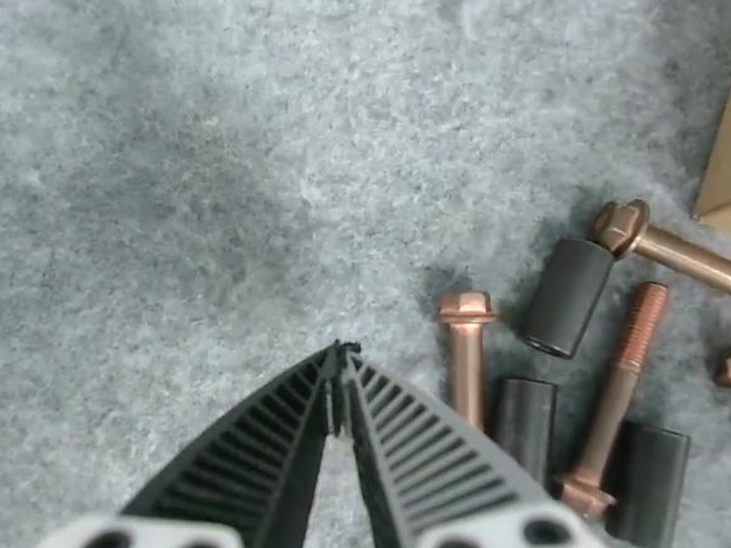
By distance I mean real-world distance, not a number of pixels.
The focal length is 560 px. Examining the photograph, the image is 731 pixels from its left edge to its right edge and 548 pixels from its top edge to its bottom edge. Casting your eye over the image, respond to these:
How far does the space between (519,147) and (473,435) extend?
0.119m

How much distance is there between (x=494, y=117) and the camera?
189 mm

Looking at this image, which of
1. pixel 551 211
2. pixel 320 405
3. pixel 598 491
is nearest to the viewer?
pixel 320 405

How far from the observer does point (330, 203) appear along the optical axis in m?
0.182

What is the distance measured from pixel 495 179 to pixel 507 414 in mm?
76

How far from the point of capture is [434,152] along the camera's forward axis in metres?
0.186

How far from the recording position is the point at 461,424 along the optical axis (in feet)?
0.328

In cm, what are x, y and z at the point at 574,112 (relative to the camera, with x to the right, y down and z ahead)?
(7.1, -5.4, 19.0)

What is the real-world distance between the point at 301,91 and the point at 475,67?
0.194 feet

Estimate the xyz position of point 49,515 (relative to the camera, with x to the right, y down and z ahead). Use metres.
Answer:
(-0.093, 0.071, 0.165)

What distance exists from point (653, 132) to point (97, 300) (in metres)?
0.190

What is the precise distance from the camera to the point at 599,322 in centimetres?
18.0

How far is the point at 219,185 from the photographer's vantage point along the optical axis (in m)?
0.182

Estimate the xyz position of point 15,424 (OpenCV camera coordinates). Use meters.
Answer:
(-0.105, 0.045, 0.168)

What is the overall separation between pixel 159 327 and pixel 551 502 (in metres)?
0.132

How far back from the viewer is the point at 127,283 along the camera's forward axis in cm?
17.6

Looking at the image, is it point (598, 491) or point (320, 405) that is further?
point (598, 491)

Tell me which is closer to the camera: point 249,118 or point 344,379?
point 344,379

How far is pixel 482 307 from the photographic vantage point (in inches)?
6.59

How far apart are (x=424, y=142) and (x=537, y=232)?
4.8 cm

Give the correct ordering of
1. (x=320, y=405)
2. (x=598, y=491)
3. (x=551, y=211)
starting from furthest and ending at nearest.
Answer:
(x=551, y=211)
(x=598, y=491)
(x=320, y=405)

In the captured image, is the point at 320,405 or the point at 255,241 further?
the point at 255,241

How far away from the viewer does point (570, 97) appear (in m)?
0.191
